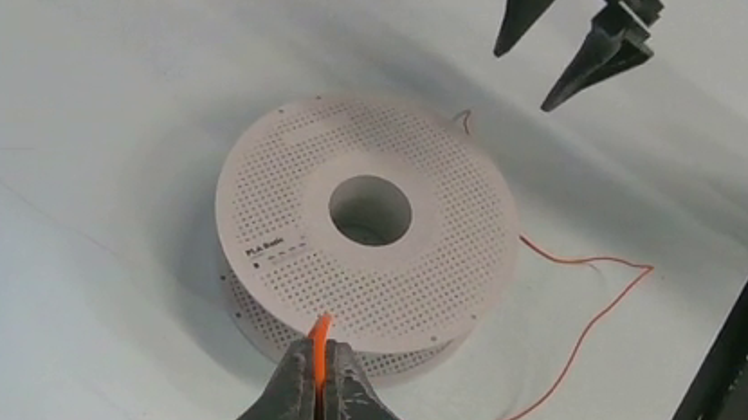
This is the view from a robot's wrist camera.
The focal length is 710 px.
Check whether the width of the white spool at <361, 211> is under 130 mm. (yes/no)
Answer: No
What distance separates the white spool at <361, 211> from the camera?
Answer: Around 489 mm
